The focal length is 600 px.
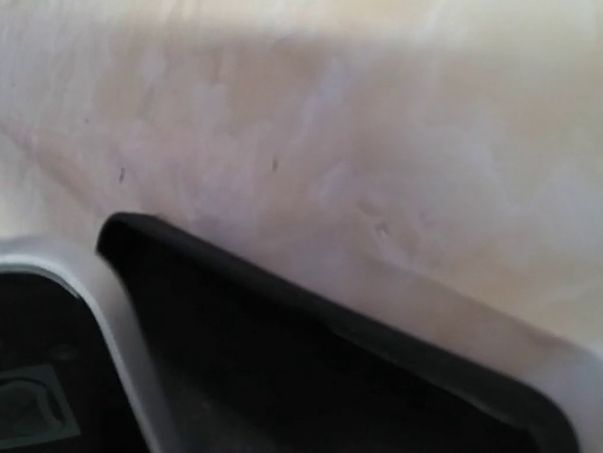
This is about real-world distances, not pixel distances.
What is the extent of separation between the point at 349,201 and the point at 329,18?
0.04 metres

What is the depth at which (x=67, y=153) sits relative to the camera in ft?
0.75

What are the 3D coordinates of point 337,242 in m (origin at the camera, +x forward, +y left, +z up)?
(0.134, -0.008, -0.004)

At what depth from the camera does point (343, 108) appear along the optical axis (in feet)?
0.44

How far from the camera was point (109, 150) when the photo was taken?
206mm

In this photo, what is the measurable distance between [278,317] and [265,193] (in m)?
0.03

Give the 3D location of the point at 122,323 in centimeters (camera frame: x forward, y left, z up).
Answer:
(8.7, 2.7, -1.4)

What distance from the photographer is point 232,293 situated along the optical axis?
0.480 feet

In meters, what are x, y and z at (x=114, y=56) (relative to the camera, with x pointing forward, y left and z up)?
(0.208, 0.068, 0.062)

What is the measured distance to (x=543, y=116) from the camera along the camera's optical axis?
0.10 metres

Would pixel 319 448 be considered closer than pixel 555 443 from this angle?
No

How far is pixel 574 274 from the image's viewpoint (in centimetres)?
9.9

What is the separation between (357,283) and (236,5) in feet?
0.28

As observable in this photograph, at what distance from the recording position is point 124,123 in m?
0.20

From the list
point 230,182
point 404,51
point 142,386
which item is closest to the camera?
point 142,386

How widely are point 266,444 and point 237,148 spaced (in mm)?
77

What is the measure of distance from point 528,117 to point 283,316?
68 millimetres

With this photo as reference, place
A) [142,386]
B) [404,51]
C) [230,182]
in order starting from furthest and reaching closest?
[230,182] → [404,51] → [142,386]

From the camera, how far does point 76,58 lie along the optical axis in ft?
0.75

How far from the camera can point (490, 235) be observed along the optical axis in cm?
11.0

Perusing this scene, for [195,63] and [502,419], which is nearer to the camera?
[502,419]

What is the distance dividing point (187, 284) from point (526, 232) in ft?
0.29

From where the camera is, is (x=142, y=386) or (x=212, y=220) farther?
(x=212, y=220)
